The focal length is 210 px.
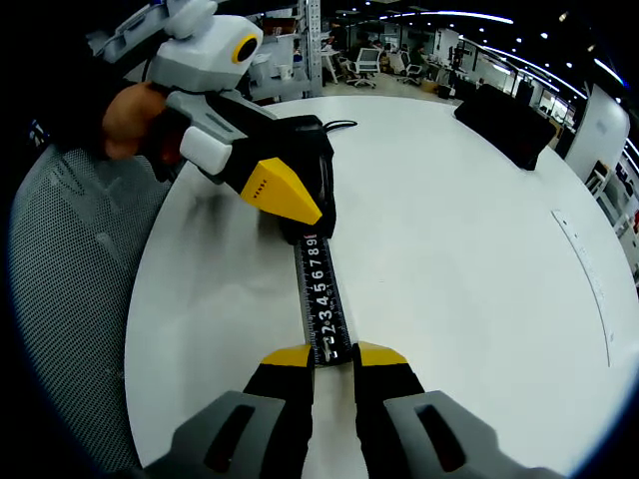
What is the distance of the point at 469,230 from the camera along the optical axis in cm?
17.6

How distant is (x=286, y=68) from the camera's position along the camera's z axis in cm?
78.4

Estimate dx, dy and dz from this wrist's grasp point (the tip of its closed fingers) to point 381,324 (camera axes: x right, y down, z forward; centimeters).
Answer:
(3.2, -0.8, 0.6)

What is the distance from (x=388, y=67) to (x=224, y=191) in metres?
5.352

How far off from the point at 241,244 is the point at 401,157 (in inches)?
8.63

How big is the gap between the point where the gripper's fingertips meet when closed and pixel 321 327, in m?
0.017

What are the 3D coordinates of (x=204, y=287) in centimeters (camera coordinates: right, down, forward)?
(-10.1, 3.6, 15.0)

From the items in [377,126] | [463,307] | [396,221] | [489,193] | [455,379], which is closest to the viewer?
[455,379]

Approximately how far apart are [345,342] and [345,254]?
0.071 m

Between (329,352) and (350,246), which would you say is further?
(350,246)

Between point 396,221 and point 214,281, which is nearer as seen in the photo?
point 214,281

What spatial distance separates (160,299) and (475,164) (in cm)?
42.8

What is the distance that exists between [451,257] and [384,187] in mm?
100

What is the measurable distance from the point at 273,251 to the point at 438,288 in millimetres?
134

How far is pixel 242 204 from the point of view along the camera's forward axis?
205 mm

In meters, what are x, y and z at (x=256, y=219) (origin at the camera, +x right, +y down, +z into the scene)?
(-0.067, -0.024, 0.191)

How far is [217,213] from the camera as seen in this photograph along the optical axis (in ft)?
0.655

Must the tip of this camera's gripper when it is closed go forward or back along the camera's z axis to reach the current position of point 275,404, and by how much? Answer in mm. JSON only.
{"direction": "back", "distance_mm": 72}

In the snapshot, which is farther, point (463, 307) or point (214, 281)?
point (214, 281)

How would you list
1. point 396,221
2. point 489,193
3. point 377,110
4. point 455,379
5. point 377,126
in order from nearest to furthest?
point 455,379 → point 396,221 → point 489,193 → point 377,126 → point 377,110

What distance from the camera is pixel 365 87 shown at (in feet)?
9.820

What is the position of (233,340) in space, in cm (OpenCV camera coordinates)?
(-6.5, 6.7, 12.6)

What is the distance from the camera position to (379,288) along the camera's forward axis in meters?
0.147

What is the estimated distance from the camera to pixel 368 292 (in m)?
0.145

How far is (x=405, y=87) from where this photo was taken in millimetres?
3120

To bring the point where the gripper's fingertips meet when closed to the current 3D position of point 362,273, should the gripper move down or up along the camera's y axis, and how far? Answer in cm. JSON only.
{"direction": "up", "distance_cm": 4.0}

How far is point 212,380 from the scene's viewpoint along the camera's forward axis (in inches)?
4.23
